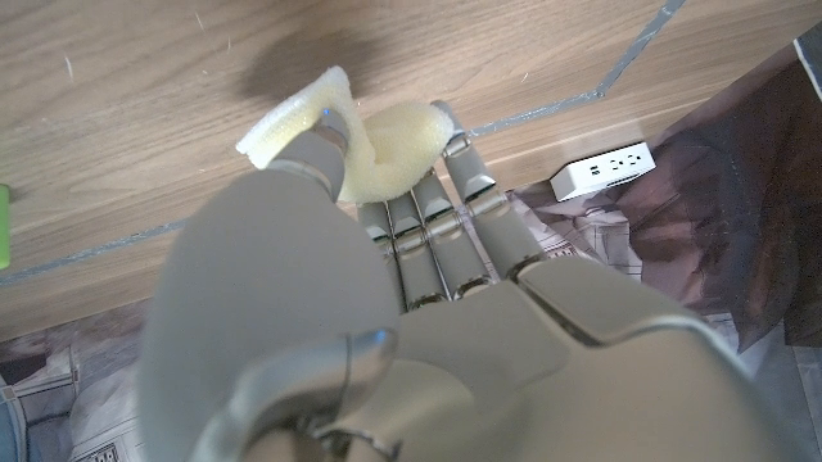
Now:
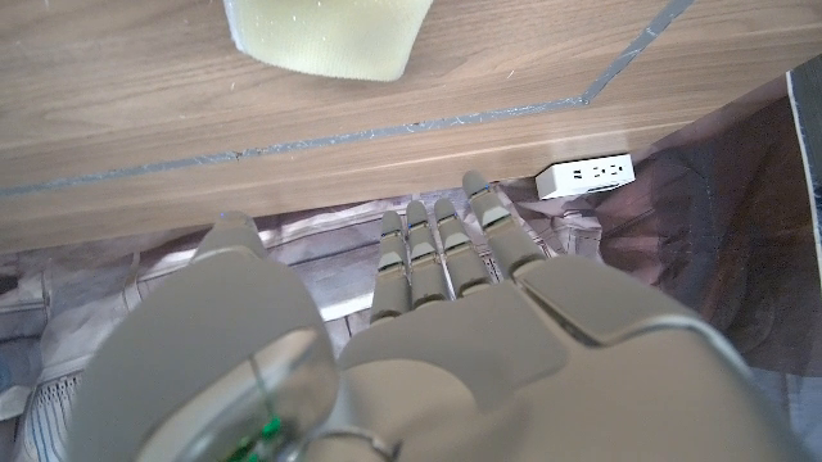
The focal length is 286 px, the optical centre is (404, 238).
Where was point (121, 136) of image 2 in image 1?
[143, 198]
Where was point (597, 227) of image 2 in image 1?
[624, 221]
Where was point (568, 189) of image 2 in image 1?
[586, 186]
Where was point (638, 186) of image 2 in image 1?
[659, 173]
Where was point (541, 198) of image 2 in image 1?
[559, 200]
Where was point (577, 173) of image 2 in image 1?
[594, 169]
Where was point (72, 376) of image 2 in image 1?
[103, 452]
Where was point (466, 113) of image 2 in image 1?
[481, 124]
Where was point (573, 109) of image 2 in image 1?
[588, 104]
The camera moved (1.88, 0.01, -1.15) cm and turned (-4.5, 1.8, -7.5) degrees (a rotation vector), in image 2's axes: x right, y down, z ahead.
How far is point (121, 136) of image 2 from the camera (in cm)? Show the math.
Match in image 1: (143, 198)
Lens distortion: small, but non-square pixels can throw off triangulation
Depth by eye: about 25.3 cm
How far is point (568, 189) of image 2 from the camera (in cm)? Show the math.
Match in image 1: (586, 186)
Lens distortion: small
With the camera's turn undone = (586, 186) rotated by (4.5, -1.8, 7.5) degrees = (583, 187)
Parallax in x = 583 - 568 = 15 px
Pixels from centre = 583 - 404 = 179 px
Depth = (focal length * move right - pixels from centre * move ahead) / parallax = (286 * 1.88 - 179 * (-1.15)) / 15 = (537.68 - (-205.85)) / 15 = 743.53 / 15 = 49.6 cm
